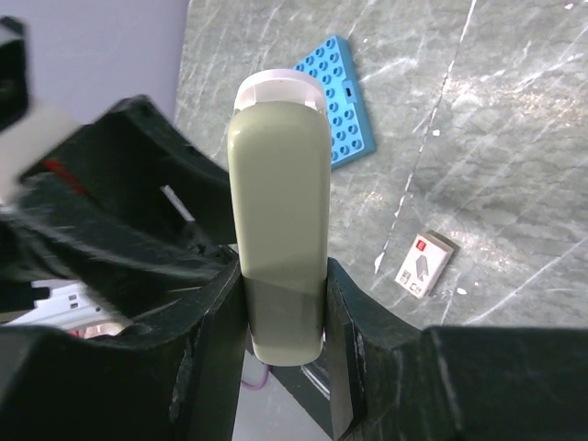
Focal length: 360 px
* **sensor-to-point [440, 110] distance:** 12.6 inches
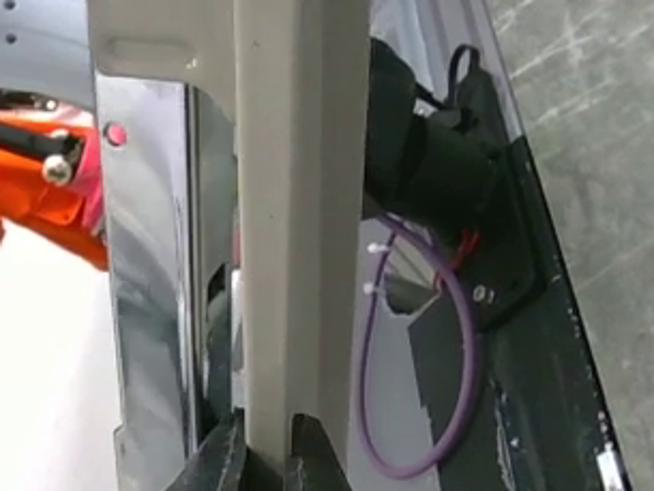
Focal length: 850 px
* **sensor-to-point [556, 198] distance:** 19.5 inches
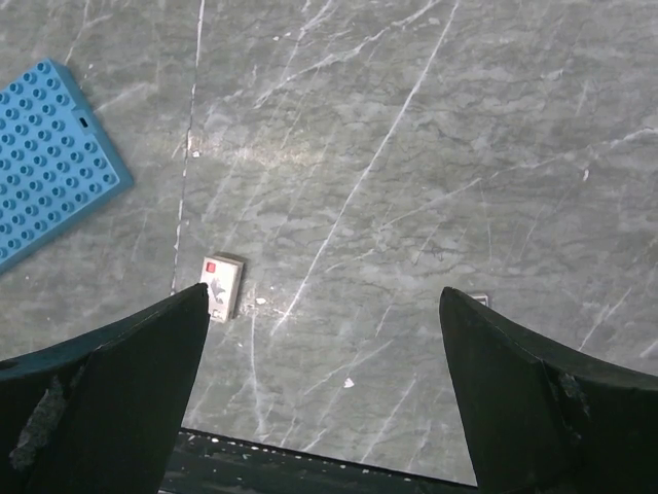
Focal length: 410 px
* **sensor-to-point [116, 450] distance:** 3.5 inches
